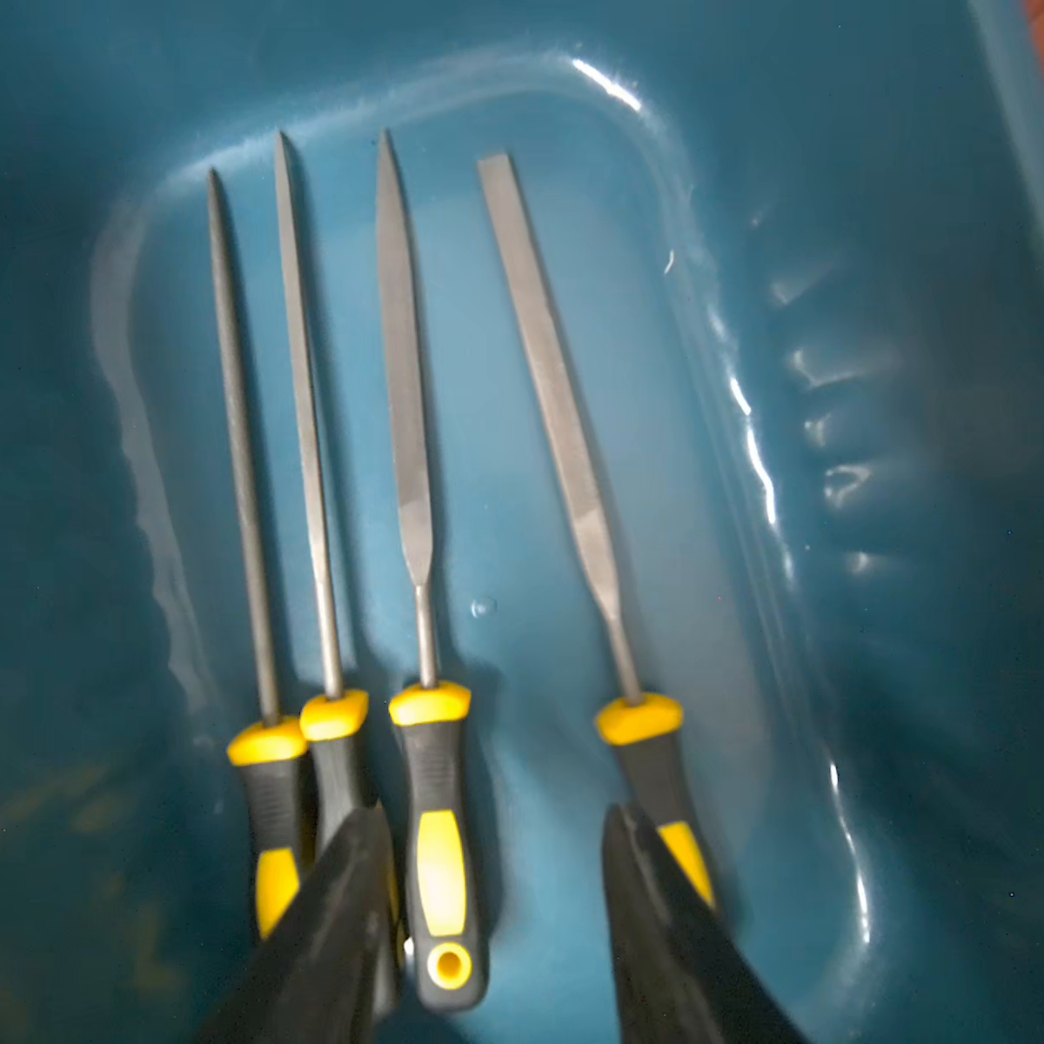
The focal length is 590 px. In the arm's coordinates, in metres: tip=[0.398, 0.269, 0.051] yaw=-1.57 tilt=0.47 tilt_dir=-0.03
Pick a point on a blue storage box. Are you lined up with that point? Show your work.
Blue storage box: at (924, 886)
Going straight down, the gripper lands at: (509, 762)
Offset right in the picture ≈ 0.083 m
Offset up in the picture ≈ -0.018 m
Picture right, in the arm's axes = (cos(yaw), sin(yaw)) = (cos(-1.57), sin(-1.57)) = (0.001, -1.000)
Picture up, in the arm's axes = (-sin(yaw), cos(yaw)) = (1.000, 0.001)
Move = offset right × picture right + offset up × picture up = 0.083 × (0.001, -1.000) + (-0.018) × (1.000, 0.001) = (-0.018, -0.083) m
New position = tip + move = (0.398, 0.269) + (-0.018, -0.083) = (0.380, 0.186) m
Length of the move = √((-0.018)² + (-0.083)²) = 0.085 m
Lined up (within 0.02 m)? 0.085 ≥ 0.02, so no
